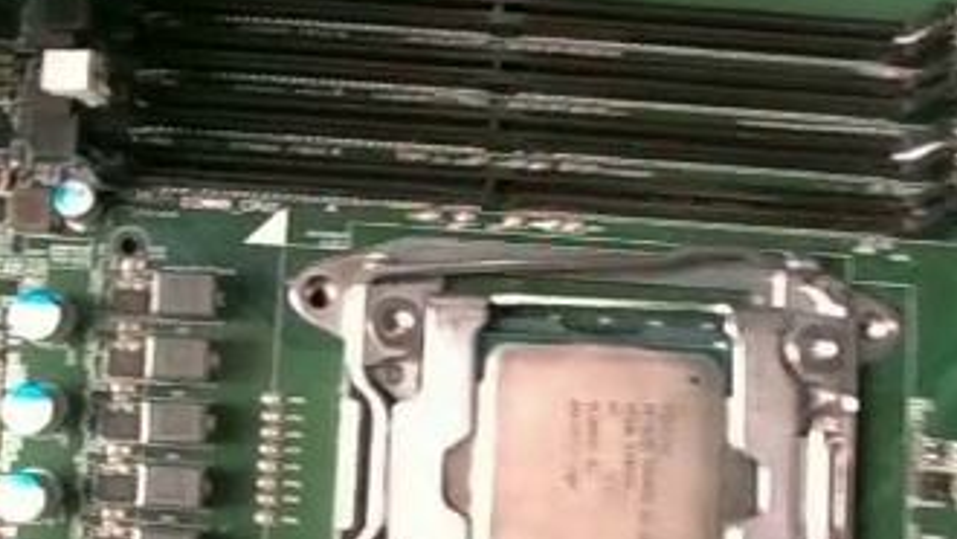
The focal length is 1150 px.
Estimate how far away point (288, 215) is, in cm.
19.3
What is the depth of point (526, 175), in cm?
19.3
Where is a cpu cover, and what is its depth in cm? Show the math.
Pixel: (787, 479)
Edges: (339, 470), (854, 495)
Span in the image = √((854 - 339)² + (495 - 470)²) = 516 px
True span ≈ 8.4 cm
Depth = focal length · true span / span in the image = 1150 · 8.4 / 516 = 18.7 cm
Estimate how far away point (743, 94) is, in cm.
19.5
